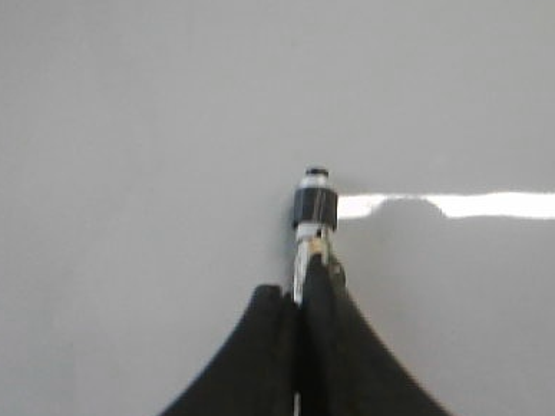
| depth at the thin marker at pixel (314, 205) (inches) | 14.6 |
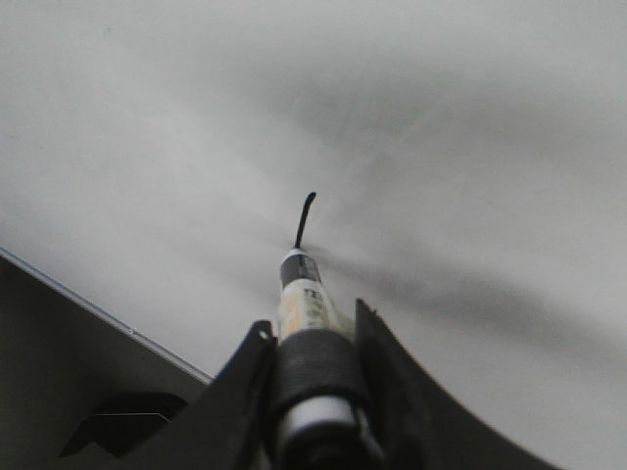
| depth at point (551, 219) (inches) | 5.9 |
